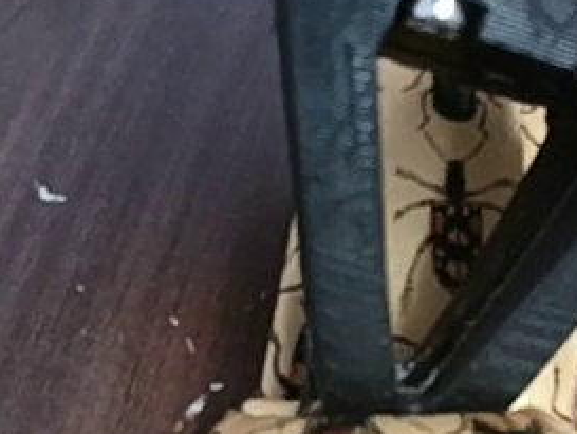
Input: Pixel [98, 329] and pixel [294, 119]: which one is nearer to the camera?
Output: Pixel [294, 119].
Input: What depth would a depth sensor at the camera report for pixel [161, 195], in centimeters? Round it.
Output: 14 centimetres.
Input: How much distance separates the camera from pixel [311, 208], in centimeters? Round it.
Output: 8 centimetres.
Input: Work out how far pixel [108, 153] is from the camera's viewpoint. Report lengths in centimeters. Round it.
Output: 15 centimetres.
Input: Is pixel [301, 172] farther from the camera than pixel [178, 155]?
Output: No.
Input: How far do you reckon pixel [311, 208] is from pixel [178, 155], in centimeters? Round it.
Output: 7 centimetres.
